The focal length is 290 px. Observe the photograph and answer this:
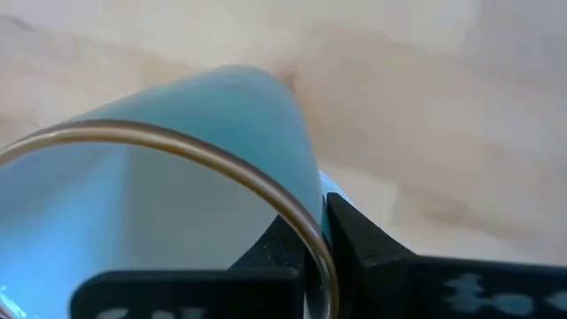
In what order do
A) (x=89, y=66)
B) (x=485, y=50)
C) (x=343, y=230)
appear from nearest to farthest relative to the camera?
1. (x=343, y=230)
2. (x=485, y=50)
3. (x=89, y=66)

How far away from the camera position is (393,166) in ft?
0.69

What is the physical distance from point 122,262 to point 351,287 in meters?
0.11

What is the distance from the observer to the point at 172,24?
22.0 centimetres

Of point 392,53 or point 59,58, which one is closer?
point 392,53

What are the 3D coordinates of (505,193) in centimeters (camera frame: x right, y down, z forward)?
(15.4, 2.3, 19.8)

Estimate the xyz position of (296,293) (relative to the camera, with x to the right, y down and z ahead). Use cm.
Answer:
(0.2, 1.9, 4.1)

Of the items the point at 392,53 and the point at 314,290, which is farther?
the point at 392,53

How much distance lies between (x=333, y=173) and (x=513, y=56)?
0.441 feet

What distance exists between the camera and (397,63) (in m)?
0.19

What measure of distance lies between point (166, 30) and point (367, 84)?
158 mm

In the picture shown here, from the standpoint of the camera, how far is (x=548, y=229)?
0.20 metres

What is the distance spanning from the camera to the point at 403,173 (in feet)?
0.69

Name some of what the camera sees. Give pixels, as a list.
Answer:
- pale blue-green ceramic mug (178, 178)

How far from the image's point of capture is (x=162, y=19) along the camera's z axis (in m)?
0.22

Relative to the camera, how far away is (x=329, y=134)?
8.50 inches

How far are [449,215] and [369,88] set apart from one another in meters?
0.11

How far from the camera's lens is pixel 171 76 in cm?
23.3
